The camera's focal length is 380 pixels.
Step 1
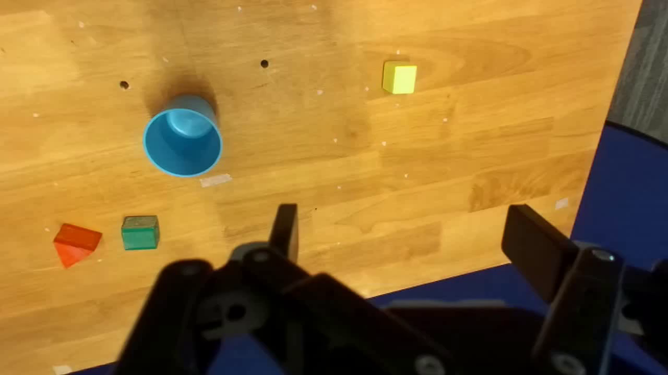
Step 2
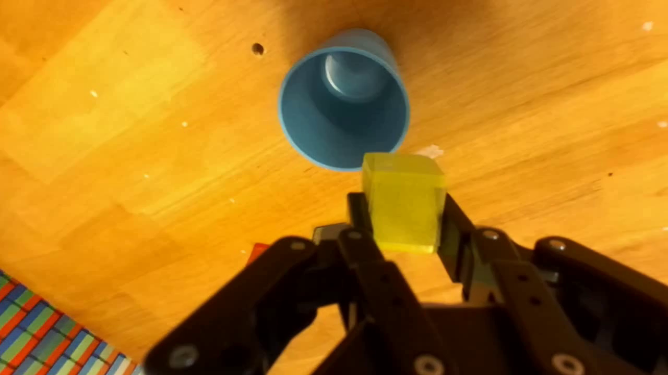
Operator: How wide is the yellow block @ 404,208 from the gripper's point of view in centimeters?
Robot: 3.1 centimeters.
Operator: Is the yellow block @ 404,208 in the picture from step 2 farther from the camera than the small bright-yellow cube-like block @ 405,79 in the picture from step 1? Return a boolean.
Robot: False
